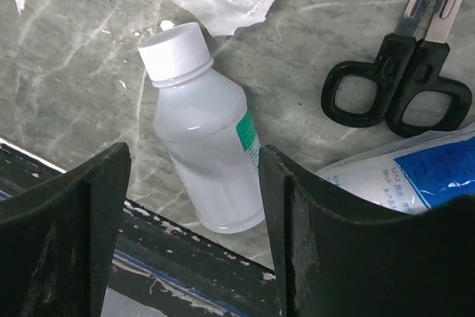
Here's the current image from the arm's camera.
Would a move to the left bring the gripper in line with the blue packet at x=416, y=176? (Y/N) N
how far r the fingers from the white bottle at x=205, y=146 3 mm
